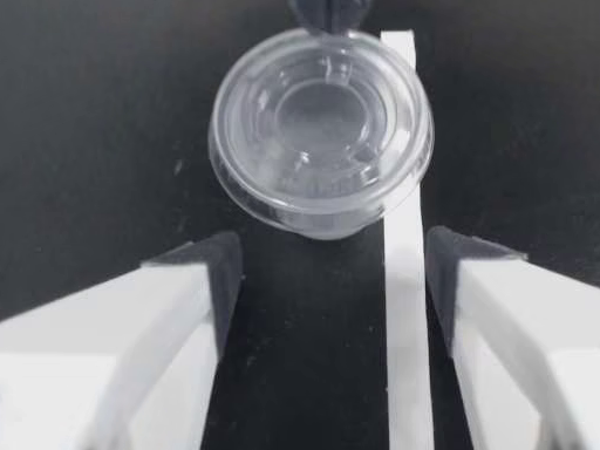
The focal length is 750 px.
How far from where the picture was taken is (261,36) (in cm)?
19.2

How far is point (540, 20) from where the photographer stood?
0.19 m

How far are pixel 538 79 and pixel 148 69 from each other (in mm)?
98

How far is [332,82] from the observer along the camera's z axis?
0.471ft

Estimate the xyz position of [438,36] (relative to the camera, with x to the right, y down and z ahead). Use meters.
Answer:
(0.035, -0.048, 0.188)

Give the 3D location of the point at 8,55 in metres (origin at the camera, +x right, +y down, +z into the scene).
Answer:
(-0.075, -0.044, 0.196)

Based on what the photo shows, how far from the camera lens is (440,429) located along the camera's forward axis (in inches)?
5.91

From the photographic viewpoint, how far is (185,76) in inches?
7.45

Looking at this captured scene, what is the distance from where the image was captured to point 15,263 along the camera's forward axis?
172mm

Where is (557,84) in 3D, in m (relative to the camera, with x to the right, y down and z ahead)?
(0.063, -0.035, 0.180)

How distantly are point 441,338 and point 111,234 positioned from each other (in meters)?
0.08

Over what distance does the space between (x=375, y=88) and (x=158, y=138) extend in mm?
63

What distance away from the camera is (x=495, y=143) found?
0.574ft

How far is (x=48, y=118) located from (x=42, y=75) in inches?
0.52

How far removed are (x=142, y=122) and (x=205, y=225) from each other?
0.108ft

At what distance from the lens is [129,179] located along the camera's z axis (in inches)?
7.04

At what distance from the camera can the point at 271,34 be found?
0.631 ft

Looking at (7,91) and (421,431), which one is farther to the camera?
(7,91)

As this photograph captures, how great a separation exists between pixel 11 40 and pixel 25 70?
0.01 metres
